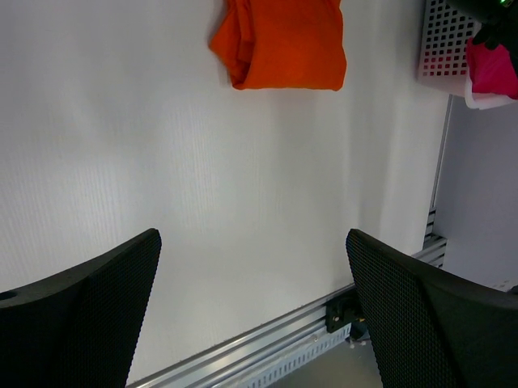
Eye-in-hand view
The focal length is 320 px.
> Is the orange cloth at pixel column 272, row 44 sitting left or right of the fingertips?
right
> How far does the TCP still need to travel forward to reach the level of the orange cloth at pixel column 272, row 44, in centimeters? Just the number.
24.9
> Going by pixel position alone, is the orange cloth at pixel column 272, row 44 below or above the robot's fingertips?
above
